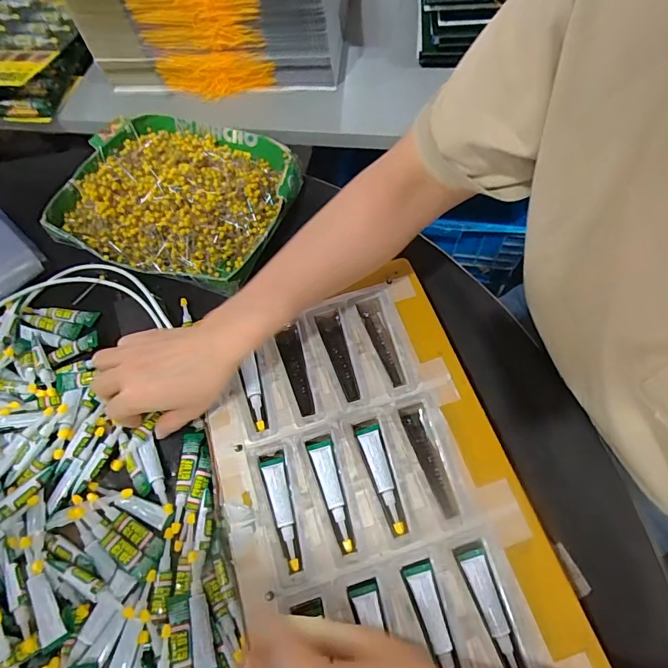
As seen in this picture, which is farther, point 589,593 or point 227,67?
point 227,67

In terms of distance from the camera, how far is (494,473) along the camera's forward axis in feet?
1.121

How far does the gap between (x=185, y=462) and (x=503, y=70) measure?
0.380 m

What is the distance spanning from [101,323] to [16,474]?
0.548 feet

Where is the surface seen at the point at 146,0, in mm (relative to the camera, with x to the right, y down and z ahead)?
(-242, -431, 560)

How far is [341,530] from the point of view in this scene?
33.5 cm

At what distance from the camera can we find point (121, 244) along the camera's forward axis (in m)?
0.499

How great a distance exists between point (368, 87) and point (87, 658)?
725 mm

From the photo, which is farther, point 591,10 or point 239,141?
point 239,141

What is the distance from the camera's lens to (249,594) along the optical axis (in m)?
0.316

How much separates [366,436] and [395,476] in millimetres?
39

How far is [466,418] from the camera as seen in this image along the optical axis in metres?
0.365

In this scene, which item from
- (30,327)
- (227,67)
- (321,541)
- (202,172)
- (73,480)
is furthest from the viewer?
(227,67)

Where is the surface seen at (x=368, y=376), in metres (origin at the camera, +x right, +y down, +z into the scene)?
(0.031, 0.038, 0.388)

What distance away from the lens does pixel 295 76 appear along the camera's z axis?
622mm

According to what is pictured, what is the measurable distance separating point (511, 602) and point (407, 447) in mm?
127

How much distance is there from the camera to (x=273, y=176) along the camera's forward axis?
1.799ft

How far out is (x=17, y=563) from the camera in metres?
0.347

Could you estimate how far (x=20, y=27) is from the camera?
0.699 metres

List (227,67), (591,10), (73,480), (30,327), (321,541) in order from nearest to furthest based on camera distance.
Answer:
(591,10)
(321,541)
(73,480)
(30,327)
(227,67)

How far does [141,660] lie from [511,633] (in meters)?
0.268

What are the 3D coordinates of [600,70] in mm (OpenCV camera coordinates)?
(124, -123, 201)
